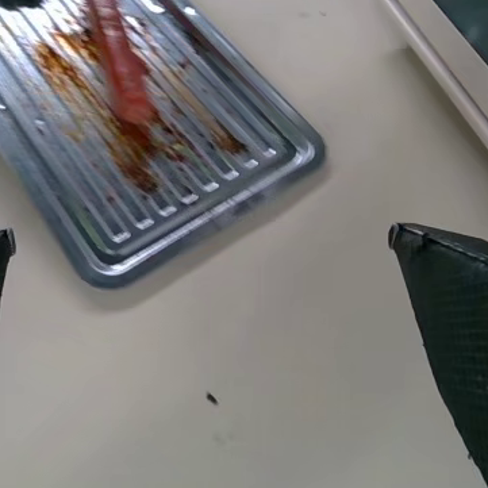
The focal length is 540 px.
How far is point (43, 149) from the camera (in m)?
0.256
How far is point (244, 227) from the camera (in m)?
0.247
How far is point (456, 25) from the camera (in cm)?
25.7
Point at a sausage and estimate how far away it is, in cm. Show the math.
Pixel: (122, 64)
Opposite edges: (98, 58), (131, 49)
Size in pixels = sqrt((131 - 98)^2 + (58 - 49)^2) = 34 px
Physical size: about 1.8 cm
Depth = focal length * physical size / size in pixels = 540 * 1.8 / 34 = 28.6 cm
